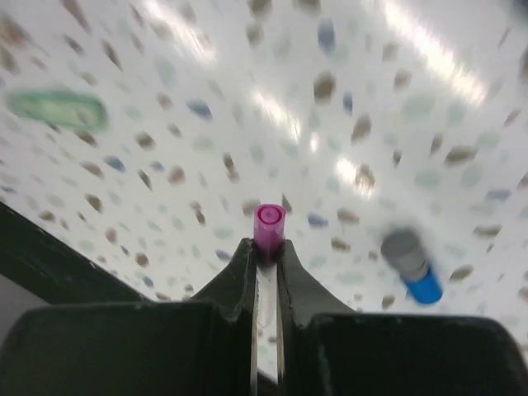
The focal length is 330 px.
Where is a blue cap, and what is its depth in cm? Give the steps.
Position in the image: (426, 290)
Edges: (411, 294), (437, 281)
Span in the image = √((437 − 411)² + (294 − 281)²) = 29 px
True span ≈ 2.6 cm
Distance = focal length × true span / span in the image = 330 × 2.6 / 29 = 29.6 cm
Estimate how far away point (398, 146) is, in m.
0.24
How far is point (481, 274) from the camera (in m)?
0.28
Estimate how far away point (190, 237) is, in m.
0.32
